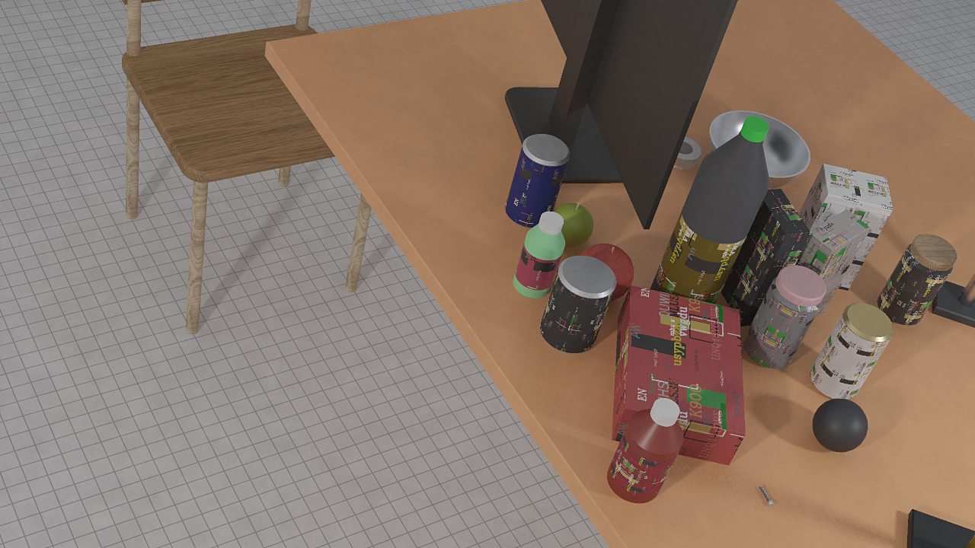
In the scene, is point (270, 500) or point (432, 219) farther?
point (270, 500)

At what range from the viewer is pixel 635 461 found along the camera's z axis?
4.734ft

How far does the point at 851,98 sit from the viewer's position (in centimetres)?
219.8

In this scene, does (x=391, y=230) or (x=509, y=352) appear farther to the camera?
(x=391, y=230)

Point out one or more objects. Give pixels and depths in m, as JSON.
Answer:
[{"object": "can", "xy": [537, 179], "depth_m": 1.727}, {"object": "jar", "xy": [784, 317], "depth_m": 1.619}]

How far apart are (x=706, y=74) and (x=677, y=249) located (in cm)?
23.5

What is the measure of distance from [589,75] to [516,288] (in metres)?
0.356

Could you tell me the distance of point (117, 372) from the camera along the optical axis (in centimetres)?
265.1

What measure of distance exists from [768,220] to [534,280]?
0.311 metres

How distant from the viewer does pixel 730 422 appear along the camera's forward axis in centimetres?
152.1

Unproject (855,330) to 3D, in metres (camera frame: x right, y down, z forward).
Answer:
(0.456, 0.070, 1.593)

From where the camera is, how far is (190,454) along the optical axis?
254.3 centimetres

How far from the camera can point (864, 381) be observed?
166.0cm

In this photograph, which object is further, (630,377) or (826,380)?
(826,380)

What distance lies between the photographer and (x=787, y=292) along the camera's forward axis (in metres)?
1.601

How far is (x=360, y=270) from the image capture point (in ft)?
9.847

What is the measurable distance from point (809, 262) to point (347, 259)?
154.3 centimetres

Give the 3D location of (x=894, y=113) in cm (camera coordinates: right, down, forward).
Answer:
(69.2, -27.3, 219.0)
